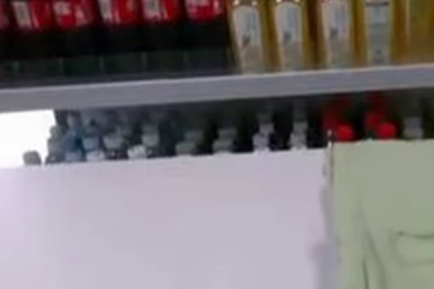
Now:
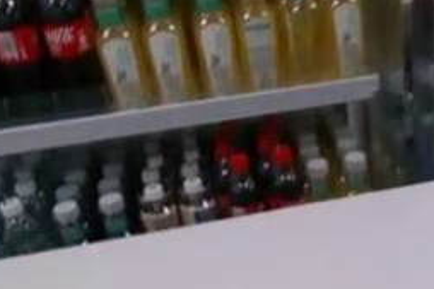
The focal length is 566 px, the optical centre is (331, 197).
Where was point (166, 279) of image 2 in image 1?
[269, 189]
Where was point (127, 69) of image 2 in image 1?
[251, 34]
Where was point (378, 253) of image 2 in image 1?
out of view
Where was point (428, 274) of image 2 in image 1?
out of view
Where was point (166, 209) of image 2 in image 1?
hidden
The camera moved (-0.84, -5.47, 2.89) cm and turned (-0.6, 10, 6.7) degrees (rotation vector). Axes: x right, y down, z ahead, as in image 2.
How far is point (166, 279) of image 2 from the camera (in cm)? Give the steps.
Same point in image 1: (269, 189)
Lens distortion: small
With the camera's turn undone = (269, 189) rotated by (0.6, -10, -6.7) degrees = (165, 196)
Disparity in y = 196 − 279 = -83 px
Pixels from centre = 196 − 197 = -1 px
Depth = (focal length × move down − pixels from centre × move ahead) ÷ disparity = (566 × (-5.47) − (-1) × 2.89) ÷ (-83) = (-3096.02 − (-2.89)) ÷ (-83) = -3093.13 ÷ (-83) = 37.3 cm
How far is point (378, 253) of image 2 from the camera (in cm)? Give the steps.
Same point in image 1: out of view, so can't triangulate
Estimated depth ≈ 37.9 cm
